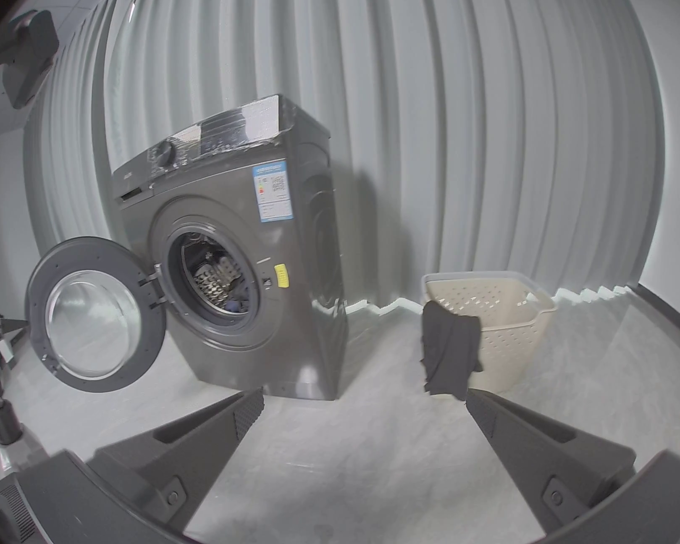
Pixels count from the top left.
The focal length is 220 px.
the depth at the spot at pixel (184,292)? It's roughly 24.0 inches from the lens.
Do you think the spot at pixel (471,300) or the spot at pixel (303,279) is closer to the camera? The spot at pixel (303,279) is in front.
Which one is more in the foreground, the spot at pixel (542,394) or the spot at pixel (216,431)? The spot at pixel (216,431), by the look of it.
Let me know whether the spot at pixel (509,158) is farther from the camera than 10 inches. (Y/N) Y
